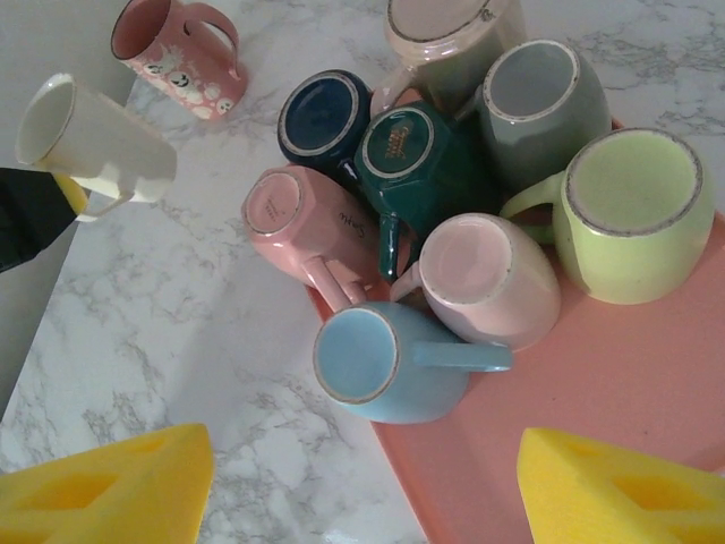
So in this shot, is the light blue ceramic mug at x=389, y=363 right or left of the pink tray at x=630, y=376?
left

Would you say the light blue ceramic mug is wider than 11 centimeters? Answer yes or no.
no

